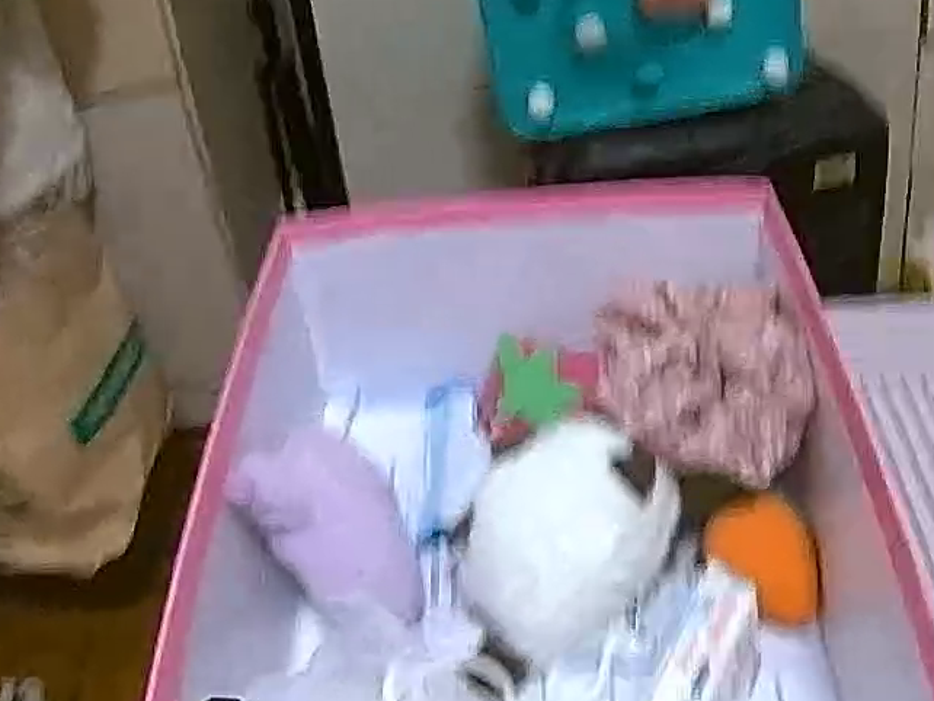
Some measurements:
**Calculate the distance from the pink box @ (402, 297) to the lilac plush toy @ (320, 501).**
12.6 cm

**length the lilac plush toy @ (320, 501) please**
7.8 cm

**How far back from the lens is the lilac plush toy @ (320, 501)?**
36.2 cm

